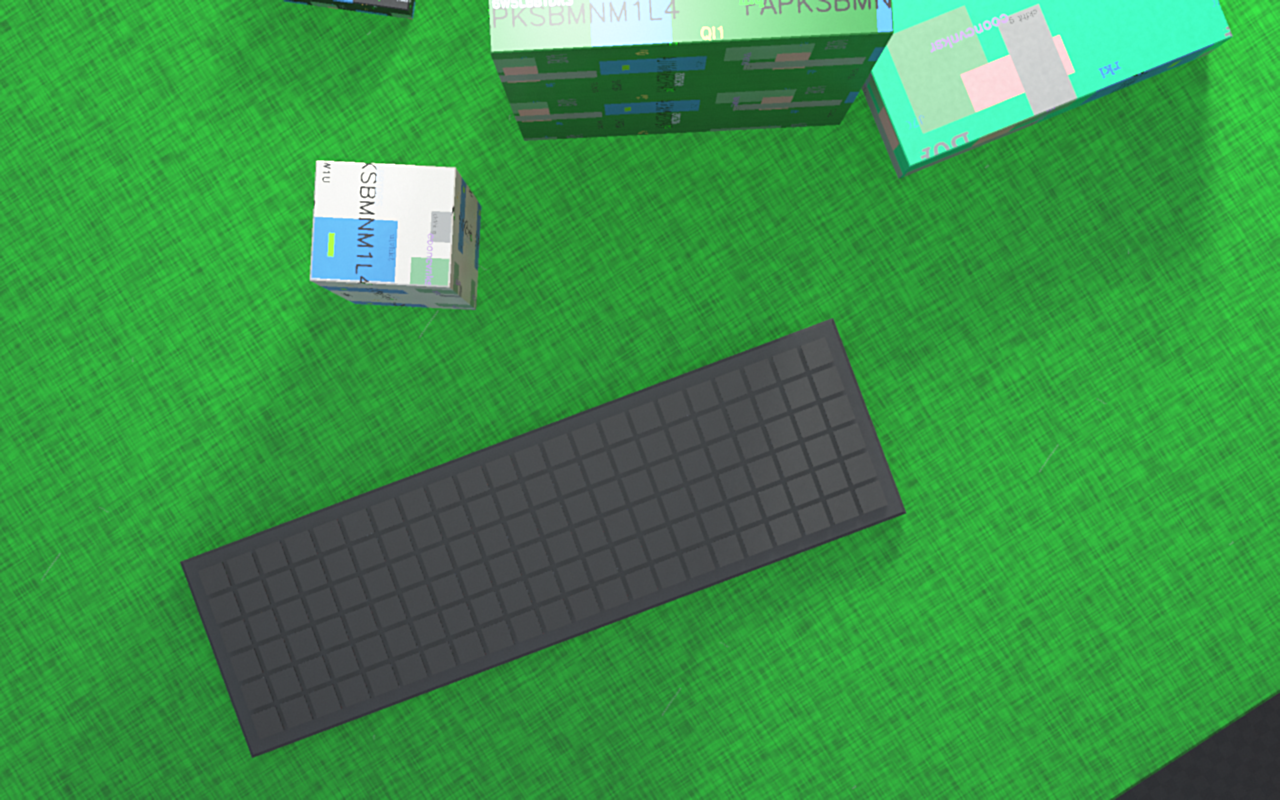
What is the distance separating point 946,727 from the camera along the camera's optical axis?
1408mm

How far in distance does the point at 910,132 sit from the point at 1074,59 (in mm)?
108

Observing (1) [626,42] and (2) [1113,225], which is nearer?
(1) [626,42]

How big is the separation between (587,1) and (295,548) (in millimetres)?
448

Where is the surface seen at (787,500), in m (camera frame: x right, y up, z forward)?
(0.091, -0.062, 1.395)

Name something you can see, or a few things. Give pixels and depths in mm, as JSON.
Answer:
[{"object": "box", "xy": [682, 63], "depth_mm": 1164}]

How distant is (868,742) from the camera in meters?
1.408

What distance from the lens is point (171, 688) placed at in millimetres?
1410

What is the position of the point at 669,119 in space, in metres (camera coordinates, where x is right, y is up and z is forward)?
(0.018, 0.169, 1.357)

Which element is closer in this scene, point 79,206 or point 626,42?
point 626,42

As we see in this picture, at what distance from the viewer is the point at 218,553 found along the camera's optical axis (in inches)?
55.04

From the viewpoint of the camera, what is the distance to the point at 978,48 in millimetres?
1357

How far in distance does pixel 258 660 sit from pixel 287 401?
16.2 cm

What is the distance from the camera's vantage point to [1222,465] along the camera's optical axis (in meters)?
1.412

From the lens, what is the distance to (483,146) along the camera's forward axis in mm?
1418

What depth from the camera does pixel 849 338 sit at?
1.414 meters

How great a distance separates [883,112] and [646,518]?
11.35 inches
